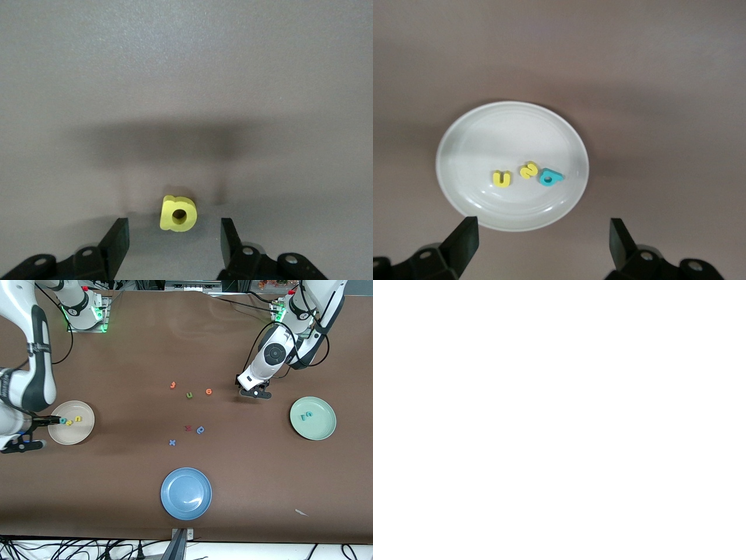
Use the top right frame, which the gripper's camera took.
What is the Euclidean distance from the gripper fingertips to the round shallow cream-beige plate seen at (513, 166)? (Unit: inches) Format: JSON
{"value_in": 6.6}
